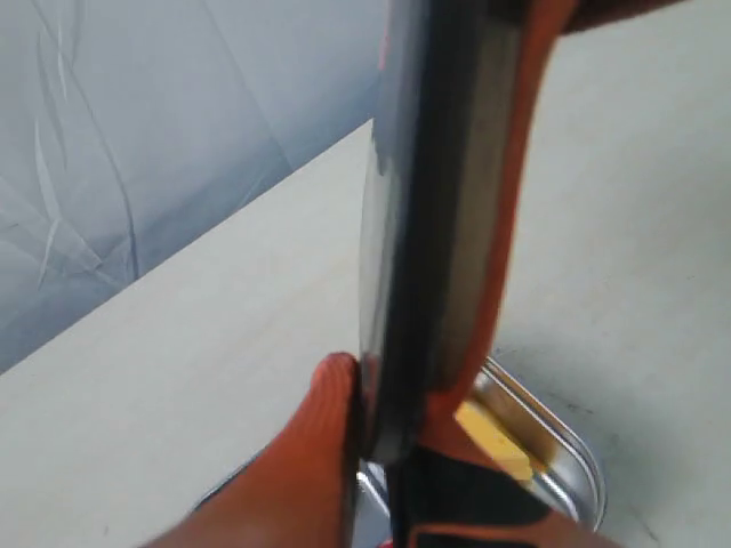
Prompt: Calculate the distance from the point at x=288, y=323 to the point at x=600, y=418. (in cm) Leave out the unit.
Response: 26.2

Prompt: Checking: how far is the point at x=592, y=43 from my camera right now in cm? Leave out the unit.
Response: 67.8

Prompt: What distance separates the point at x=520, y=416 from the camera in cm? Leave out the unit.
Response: 33.9

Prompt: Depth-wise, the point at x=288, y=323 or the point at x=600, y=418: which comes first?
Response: point at x=600, y=418

